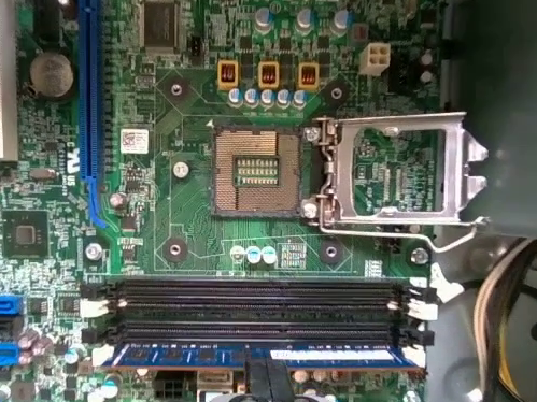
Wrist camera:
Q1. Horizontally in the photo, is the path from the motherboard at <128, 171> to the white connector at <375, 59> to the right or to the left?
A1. right

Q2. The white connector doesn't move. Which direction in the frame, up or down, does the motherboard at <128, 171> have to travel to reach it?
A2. up

